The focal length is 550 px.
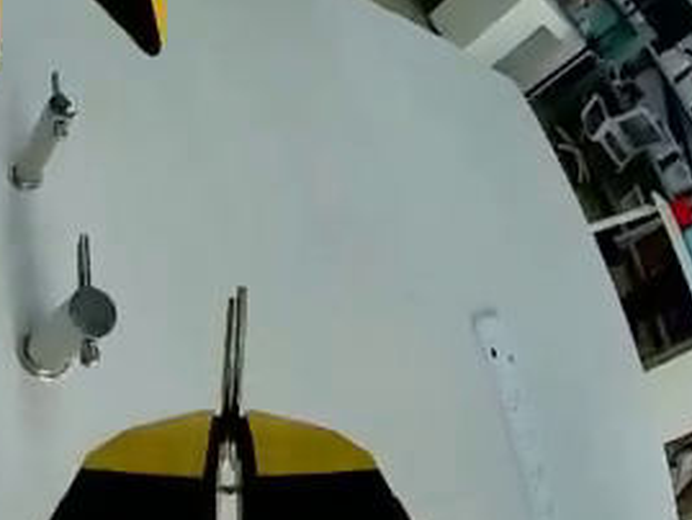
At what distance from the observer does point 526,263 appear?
2.149 feet

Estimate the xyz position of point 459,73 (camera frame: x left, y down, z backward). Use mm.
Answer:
(-186, -279, -807)

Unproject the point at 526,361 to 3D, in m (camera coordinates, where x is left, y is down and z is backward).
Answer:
(-0.194, 0.110, -0.552)

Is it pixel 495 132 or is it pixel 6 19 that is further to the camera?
pixel 495 132

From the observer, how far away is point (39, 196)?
24.2 centimetres

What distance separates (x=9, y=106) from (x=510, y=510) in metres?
0.487

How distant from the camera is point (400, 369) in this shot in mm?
394

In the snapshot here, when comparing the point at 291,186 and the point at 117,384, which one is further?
the point at 291,186

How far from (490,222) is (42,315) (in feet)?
1.671

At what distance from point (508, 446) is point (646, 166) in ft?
15.576

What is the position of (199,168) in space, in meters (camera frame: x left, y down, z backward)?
(0.092, -0.058, -0.333)

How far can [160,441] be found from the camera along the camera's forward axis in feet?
0.314

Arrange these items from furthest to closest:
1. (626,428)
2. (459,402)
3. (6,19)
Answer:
(626,428)
(459,402)
(6,19)

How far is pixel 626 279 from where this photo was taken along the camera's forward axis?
4.279m

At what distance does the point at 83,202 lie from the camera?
0.854 feet

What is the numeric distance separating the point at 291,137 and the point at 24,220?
0.232 meters

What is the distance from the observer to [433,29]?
339.4 centimetres

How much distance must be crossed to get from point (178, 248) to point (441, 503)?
261 mm

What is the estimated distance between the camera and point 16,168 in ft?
0.751

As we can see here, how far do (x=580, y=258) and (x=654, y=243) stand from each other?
419.1 cm

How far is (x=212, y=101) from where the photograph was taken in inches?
14.48

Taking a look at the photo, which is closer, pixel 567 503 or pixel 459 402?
pixel 459 402

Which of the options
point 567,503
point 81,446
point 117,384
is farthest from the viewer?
point 567,503
